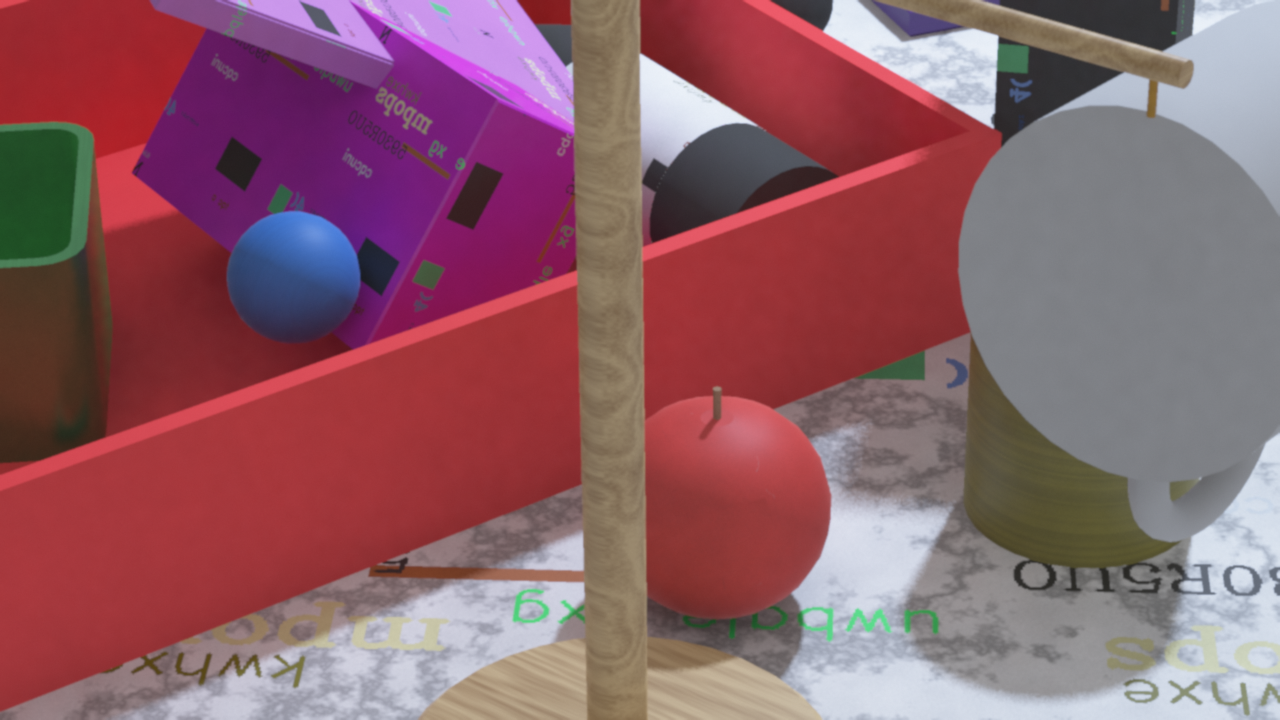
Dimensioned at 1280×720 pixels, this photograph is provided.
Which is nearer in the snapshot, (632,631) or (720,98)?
(632,631)

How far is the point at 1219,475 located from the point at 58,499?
13.54 inches

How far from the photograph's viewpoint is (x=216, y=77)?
1.231 meters

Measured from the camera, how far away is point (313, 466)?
1.076 m

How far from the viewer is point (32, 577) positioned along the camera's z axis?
103.1cm

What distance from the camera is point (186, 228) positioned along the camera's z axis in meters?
1.292

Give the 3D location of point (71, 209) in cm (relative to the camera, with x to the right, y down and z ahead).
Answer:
(-19.6, -5.2, 121.7)

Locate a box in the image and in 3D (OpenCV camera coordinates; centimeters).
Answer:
[377,168], at (-8.6, -6.3, 115.9)

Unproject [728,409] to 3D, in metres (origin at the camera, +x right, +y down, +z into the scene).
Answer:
(0.027, 0.015, 1.065)

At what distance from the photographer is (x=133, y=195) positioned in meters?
1.315

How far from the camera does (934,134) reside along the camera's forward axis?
1214 mm

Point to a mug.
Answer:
[1143,274]

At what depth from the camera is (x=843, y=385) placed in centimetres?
119.9

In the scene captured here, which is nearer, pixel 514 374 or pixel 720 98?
pixel 514 374

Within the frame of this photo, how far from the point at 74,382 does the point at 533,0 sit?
13.27 inches

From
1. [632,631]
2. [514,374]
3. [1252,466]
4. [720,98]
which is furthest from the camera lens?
[720,98]

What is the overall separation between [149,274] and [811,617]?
0.312 meters

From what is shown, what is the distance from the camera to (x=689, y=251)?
44.56 inches

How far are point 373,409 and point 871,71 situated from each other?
0.253 m
